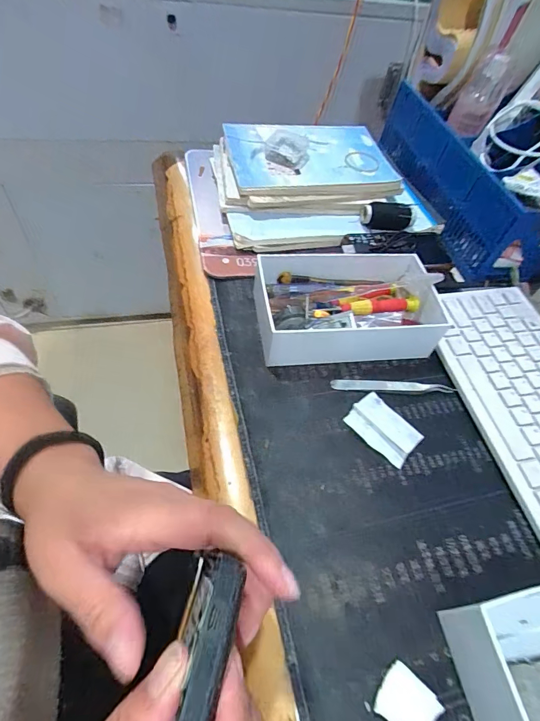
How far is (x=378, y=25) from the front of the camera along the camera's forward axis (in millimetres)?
798

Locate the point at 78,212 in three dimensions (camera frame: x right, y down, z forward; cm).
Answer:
(-46.9, -36.4, 98.3)

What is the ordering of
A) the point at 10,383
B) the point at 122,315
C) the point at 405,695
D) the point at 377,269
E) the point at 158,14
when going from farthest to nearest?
the point at 122,315, the point at 158,14, the point at 377,269, the point at 10,383, the point at 405,695

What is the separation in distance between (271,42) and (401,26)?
264 mm

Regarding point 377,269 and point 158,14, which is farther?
point 158,14

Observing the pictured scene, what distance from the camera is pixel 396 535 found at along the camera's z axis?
0.992ft

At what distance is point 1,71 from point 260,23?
492 millimetres

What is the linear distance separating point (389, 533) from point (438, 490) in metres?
0.059

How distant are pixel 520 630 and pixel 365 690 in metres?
0.117

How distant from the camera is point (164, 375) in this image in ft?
5.736

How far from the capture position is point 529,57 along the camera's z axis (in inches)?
18.45

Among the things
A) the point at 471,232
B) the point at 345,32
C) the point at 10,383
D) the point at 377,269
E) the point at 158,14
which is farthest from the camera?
the point at 345,32

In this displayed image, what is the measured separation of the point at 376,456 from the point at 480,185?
33.0cm

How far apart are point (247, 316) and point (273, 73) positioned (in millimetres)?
716

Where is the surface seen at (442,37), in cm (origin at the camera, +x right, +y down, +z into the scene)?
(21.5, -40.2, 49.9)

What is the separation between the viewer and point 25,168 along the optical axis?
2.884 feet

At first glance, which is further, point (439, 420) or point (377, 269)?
point (377, 269)

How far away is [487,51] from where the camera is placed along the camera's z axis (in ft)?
1.503

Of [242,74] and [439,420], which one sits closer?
[439,420]

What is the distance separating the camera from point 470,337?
409 millimetres

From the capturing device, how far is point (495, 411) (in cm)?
36.4

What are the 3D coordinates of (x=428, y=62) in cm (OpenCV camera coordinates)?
(20.6, -38.9, 52.2)

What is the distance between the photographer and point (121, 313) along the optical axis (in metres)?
1.252
